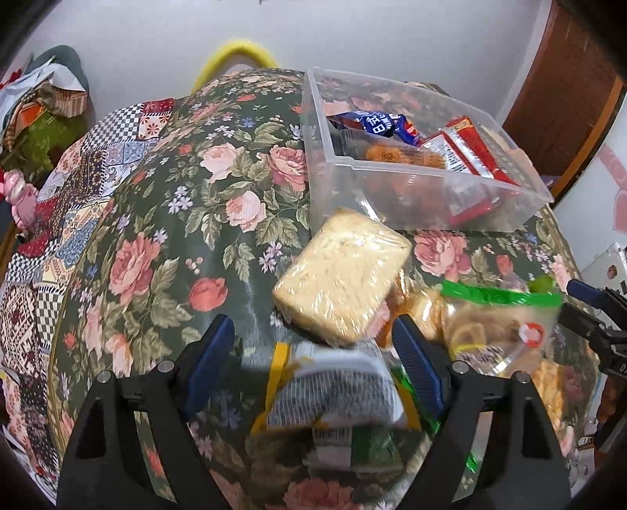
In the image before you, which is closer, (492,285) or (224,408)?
(224,408)

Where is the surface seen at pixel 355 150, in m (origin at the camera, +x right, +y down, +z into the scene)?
(0.031, -0.076, 0.165)

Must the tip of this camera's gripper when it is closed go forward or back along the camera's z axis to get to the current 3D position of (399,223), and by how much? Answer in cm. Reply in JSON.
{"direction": "forward", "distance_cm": 4.9}

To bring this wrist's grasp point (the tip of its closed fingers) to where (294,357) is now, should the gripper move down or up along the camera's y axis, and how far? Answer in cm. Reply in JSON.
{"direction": "down", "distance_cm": 2.0}

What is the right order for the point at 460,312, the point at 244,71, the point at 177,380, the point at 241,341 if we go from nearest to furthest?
1. the point at 177,380
2. the point at 460,312
3. the point at 241,341
4. the point at 244,71

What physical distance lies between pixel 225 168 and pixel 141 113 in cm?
61.1

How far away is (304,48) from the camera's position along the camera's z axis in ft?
2.969

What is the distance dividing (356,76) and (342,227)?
17.3cm

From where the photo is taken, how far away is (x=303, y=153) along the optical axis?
0.740 feet

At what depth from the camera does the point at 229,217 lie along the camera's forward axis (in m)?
0.179

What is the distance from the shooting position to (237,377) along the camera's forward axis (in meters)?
0.131

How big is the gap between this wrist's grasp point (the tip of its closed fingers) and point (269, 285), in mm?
46

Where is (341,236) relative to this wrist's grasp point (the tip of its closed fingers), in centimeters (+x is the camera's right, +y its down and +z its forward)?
(1.6, -4.5, 1.3)

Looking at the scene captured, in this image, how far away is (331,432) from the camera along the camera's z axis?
95 mm

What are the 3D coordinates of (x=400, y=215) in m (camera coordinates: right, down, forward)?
(0.064, -0.028, 0.169)

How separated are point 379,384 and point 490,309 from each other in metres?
0.075

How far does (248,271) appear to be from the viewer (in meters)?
0.164

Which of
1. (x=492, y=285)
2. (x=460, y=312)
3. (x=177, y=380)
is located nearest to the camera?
(x=177, y=380)

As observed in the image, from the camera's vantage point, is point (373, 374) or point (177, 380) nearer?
point (177, 380)

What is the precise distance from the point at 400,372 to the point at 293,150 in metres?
0.214

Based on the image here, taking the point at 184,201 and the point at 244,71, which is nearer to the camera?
the point at 184,201

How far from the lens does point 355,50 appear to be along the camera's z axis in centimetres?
95.6

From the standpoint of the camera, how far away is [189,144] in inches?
8.35

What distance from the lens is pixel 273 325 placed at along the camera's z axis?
15.0 cm

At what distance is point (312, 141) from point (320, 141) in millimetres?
40

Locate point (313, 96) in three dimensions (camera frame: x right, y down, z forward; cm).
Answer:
(0.0, -11.5, 15.0)

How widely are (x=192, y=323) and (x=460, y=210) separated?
0.216 meters
